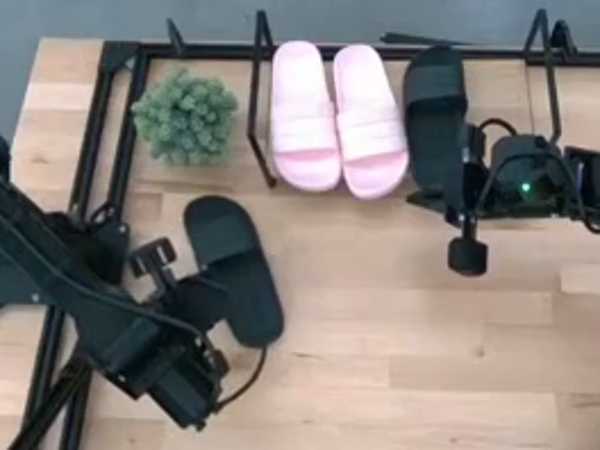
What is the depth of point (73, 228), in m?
0.910
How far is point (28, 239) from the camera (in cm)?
66.0
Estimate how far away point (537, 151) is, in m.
0.779
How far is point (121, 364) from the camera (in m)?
0.678
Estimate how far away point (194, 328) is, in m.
0.820
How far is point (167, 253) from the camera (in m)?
0.852
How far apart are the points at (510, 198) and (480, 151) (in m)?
0.087
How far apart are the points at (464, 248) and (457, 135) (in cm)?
14.4
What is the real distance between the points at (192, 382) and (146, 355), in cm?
7.5
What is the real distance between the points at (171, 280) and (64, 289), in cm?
19.8
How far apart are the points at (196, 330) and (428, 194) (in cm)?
32.6
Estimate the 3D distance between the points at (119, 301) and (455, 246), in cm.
38.4
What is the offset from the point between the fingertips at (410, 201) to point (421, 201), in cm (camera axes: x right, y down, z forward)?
1.4, -0.1, -2.0
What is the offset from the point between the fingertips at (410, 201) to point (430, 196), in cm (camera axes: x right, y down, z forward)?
2.6, -0.6, -1.4
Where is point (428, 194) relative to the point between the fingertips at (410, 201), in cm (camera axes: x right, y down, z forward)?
2.3, -1.0, -2.4
